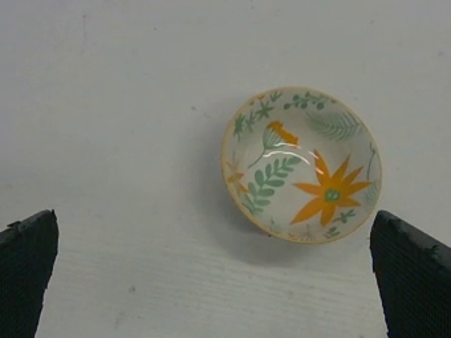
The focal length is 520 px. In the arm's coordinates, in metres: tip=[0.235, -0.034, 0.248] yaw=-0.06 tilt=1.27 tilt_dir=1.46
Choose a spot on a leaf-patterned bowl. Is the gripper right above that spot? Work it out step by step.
Leaf-patterned bowl: pixel (300, 157)
Spot straight below the gripper: (157, 335)
Gap right in the picture ≈ 0.107 m
Gap up in the picture ≈ 0.142 m
Picture right, in the arm's axes = (cos(yaw), sin(yaw)) = (cos(-0.06), sin(-0.06)) = (0.998, -0.060)
Picture up, in the arm's axes = (-sin(yaw), cos(yaw)) = (0.060, 0.998)
Move = gap right · picture right + gap up · picture up = 0.107 · (0.998, -0.060) + 0.142 · (0.060, 0.998) = (0.115, 0.135) m
Target = tip + move = (0.235, -0.034) + (0.115, 0.135) = (0.350, 0.101) m
Length of the move = √(0.115² + 0.135²) = 0.177 m
Lined up (within 0.02 m)? 0.177 ≥ 0.02, so no
